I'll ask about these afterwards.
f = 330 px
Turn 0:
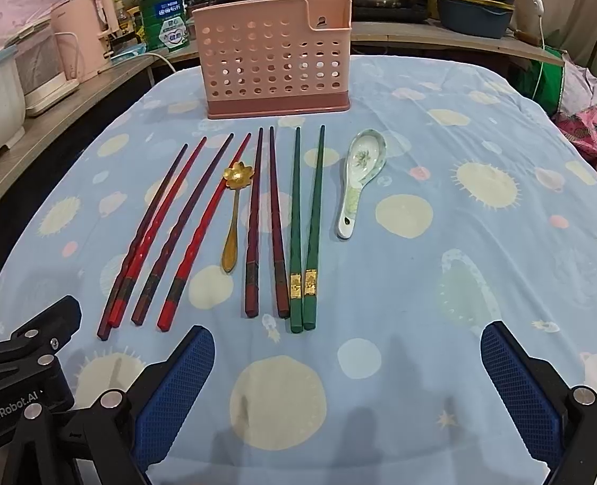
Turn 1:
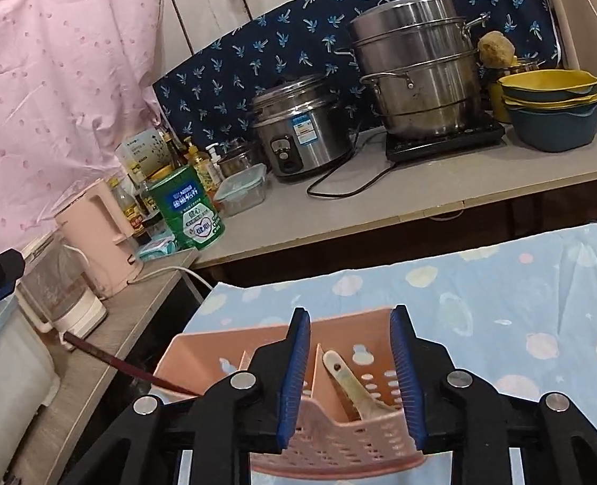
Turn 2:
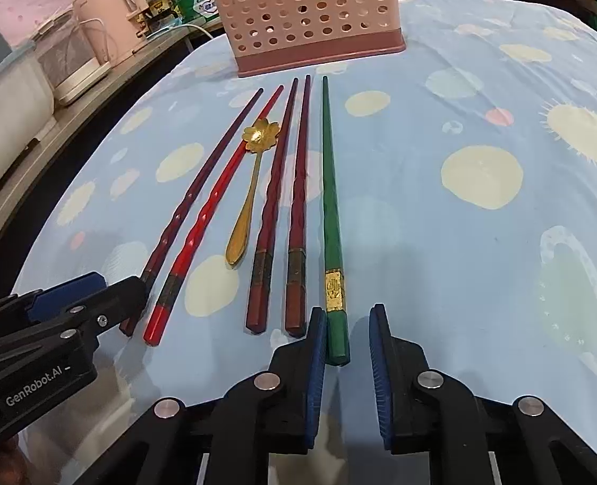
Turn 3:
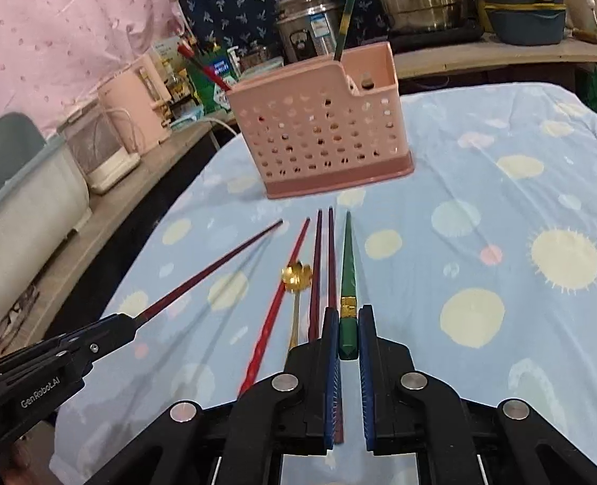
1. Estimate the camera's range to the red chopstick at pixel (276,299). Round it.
approx. 28 cm
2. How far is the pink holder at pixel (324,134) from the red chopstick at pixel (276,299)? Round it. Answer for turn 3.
approx. 18 cm
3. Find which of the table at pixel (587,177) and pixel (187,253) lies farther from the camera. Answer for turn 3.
pixel (187,253)
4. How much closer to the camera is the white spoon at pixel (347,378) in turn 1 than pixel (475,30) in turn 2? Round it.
5 cm
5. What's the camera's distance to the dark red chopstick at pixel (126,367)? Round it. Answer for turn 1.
approx. 20 cm
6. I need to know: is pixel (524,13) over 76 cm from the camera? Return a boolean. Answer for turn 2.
false
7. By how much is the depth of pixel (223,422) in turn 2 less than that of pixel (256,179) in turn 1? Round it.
79 cm
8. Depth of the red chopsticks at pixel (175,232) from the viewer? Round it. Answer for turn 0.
approx. 26 cm
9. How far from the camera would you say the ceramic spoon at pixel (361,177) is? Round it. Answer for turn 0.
approx. 28 cm
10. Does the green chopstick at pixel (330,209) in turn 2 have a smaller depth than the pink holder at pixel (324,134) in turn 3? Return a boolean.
true
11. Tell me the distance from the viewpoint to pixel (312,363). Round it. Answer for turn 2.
approx. 9 cm
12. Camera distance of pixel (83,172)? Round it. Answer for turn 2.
approx. 34 cm
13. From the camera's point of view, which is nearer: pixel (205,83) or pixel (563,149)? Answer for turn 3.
pixel (563,149)
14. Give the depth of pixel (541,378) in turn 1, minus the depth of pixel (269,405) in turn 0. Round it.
7 cm
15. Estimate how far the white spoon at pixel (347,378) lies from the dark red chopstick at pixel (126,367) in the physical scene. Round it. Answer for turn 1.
approx. 16 cm
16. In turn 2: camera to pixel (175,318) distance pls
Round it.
approx. 16 cm
